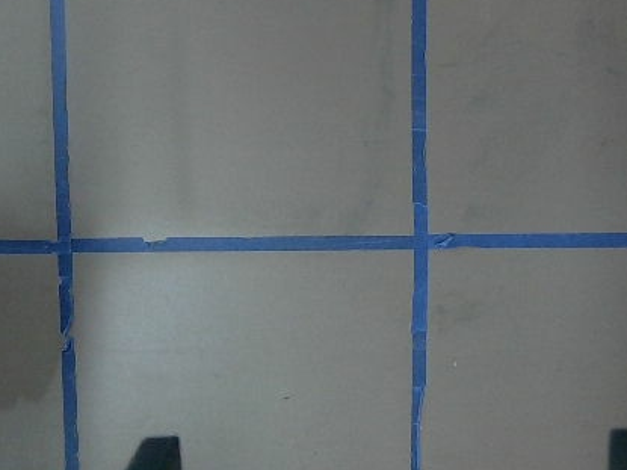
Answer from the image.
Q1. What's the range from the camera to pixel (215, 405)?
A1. approx. 50.0 centimeters

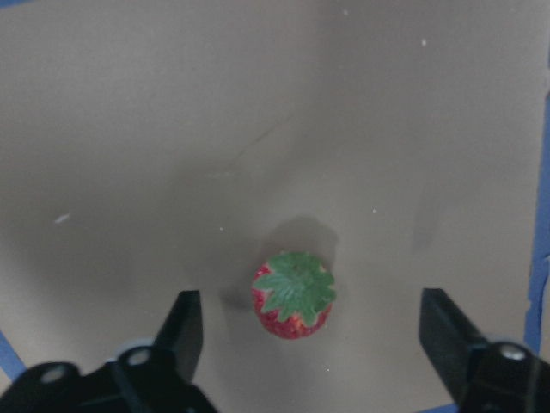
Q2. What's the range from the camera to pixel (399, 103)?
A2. approx. 14.2 centimeters

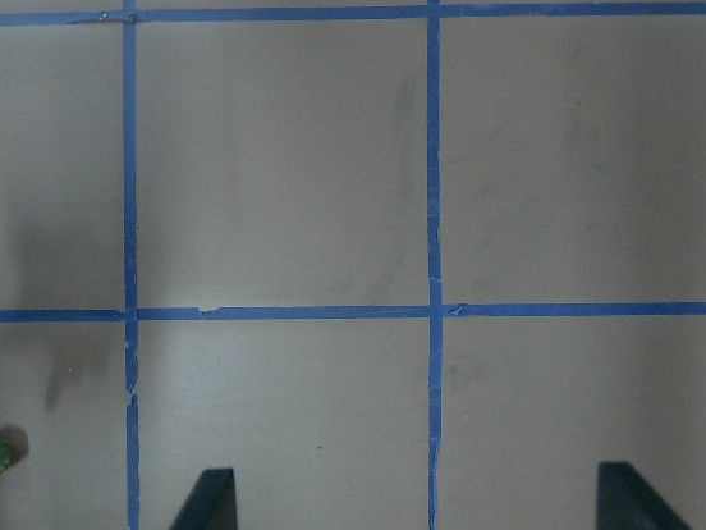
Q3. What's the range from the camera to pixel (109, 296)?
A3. approx. 48.0 centimeters

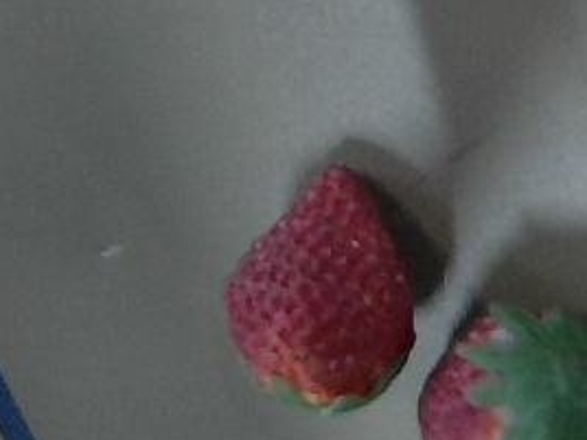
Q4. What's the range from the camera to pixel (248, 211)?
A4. approx. 18.6 centimeters

